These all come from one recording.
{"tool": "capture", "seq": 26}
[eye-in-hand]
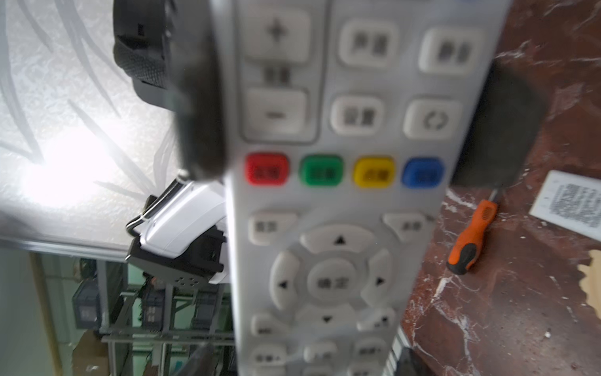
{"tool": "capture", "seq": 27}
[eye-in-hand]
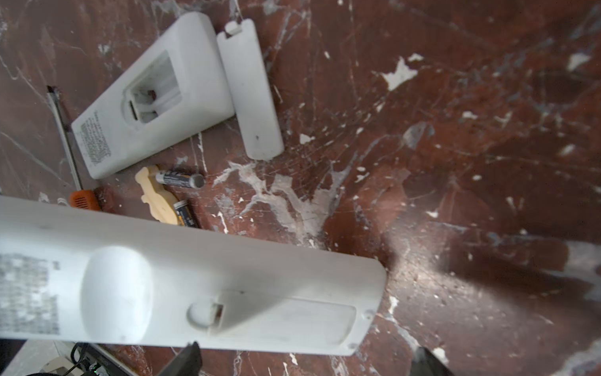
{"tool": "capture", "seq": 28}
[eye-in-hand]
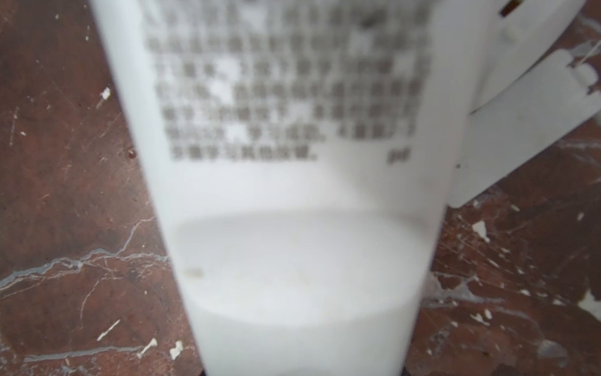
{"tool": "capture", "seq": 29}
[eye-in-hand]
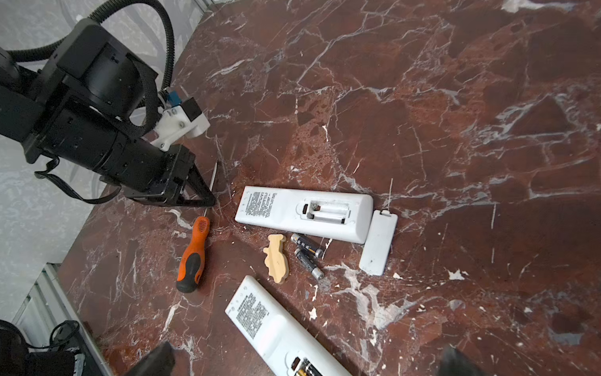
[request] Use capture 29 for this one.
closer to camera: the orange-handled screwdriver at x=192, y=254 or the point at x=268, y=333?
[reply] The point at x=268, y=333 is nearer.
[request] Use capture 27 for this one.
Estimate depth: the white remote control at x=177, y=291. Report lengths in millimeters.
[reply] The camera is 93 mm from the white remote control at x=177, y=291.
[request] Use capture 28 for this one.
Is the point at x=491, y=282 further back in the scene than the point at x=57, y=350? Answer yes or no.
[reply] no
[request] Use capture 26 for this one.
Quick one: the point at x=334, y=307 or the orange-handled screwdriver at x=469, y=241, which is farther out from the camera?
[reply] The orange-handled screwdriver at x=469, y=241 is deeper.
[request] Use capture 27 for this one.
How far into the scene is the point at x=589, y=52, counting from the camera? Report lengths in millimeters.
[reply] 81 mm.
